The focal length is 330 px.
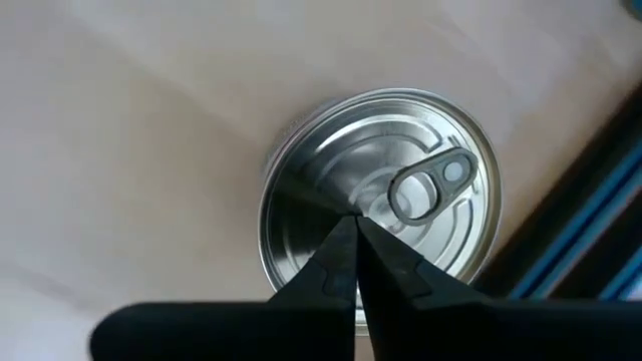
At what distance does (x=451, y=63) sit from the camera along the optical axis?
6.00 inches

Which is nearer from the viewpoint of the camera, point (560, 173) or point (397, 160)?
point (397, 160)

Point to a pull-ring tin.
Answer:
(380, 195)

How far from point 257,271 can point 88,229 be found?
7.5cm

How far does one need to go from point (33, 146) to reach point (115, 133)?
0.097 ft

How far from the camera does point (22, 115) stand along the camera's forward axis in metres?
0.120

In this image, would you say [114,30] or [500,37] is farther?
[500,37]

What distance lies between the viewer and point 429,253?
0.142m

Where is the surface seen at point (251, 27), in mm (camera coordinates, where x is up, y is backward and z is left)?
(61, -130, 28)

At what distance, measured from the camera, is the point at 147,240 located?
144 mm

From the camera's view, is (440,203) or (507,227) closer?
(440,203)

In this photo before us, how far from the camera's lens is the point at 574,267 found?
18.3 cm

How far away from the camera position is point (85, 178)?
0.131 metres

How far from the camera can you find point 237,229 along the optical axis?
0.152 metres

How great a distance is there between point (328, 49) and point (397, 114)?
1.64 inches

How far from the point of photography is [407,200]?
0.133m

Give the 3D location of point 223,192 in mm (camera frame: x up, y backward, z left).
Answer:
(-6, -145, 43)

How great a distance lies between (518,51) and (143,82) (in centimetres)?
17.1
